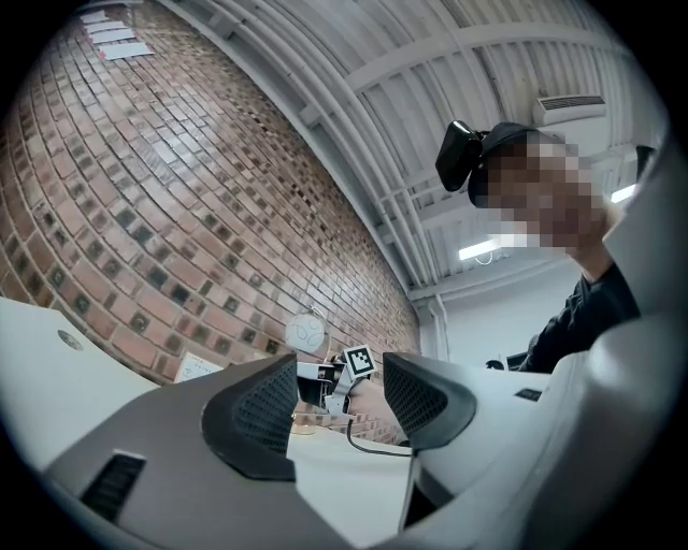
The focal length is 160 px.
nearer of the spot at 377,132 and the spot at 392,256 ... the spot at 377,132
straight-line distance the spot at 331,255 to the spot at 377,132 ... 1.155 m
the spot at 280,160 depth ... 0.804 m
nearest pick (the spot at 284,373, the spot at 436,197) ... the spot at 284,373
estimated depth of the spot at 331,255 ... 0.998 m
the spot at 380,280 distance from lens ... 1.642 m
